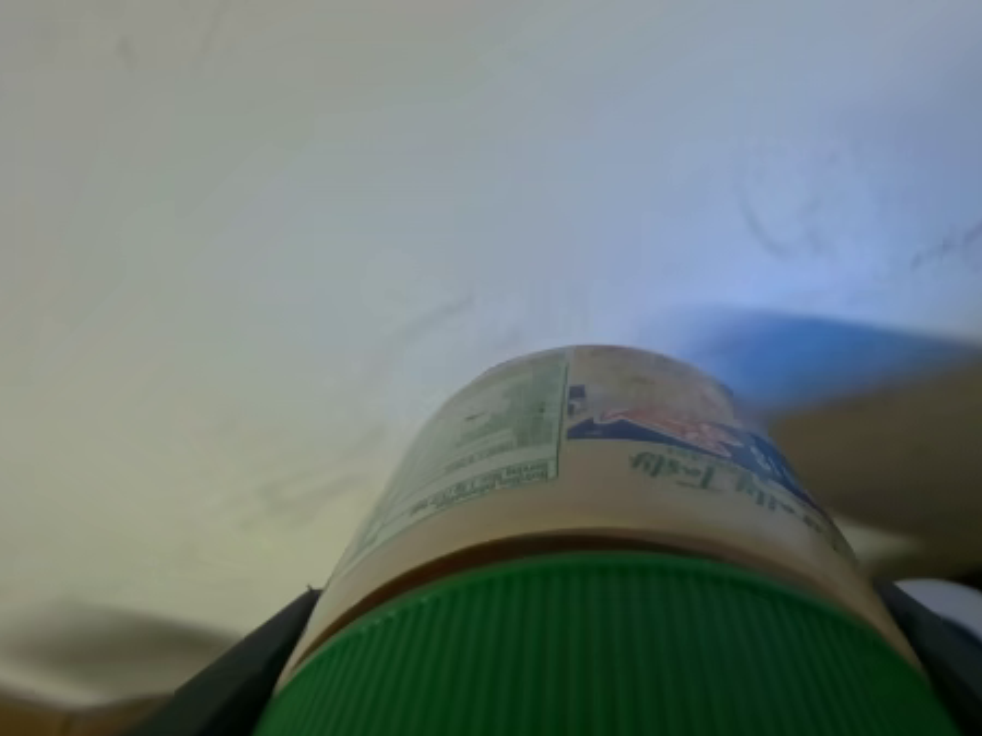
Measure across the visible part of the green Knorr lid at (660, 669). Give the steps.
Physical span: about 5.4 cm
Endpoints: (302, 669), (913, 669)
Span in the image = 913 - 302 = 611 px
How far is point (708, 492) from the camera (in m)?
0.072
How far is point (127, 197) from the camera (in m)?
0.149
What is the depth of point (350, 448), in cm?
21.0
